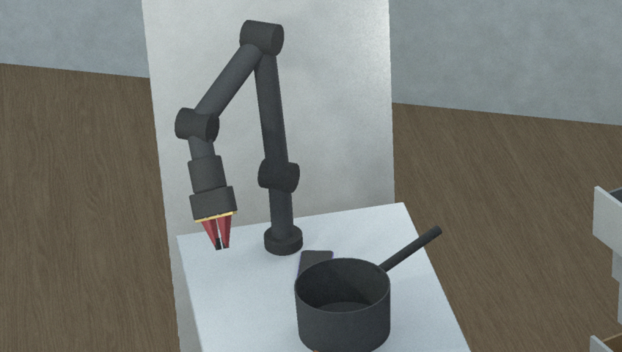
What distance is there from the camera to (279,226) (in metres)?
3.914

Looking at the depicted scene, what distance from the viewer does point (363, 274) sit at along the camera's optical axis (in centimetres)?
372.0

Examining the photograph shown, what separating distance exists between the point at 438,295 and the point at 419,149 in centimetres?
235.9

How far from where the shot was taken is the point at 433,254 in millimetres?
5553

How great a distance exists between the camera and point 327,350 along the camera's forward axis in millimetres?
3607

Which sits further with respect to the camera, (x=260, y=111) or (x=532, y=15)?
(x=532, y=15)

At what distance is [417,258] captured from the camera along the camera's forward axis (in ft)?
12.801

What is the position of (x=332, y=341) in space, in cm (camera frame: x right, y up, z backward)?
(4.4, -33.8, -358.9)

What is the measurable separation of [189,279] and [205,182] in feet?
1.077

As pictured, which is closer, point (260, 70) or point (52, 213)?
point (260, 70)

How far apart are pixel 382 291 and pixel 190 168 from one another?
480 mm

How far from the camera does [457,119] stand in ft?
20.564

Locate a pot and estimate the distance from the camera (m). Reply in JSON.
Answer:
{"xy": [347, 295], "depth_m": 3.759}

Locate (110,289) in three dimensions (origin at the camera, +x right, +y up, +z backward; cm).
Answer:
(-62.6, -35.4, -547.8)

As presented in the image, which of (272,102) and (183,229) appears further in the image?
(183,229)

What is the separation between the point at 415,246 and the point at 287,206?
336 mm

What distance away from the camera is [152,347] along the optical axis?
17.096 feet

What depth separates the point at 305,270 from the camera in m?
3.684
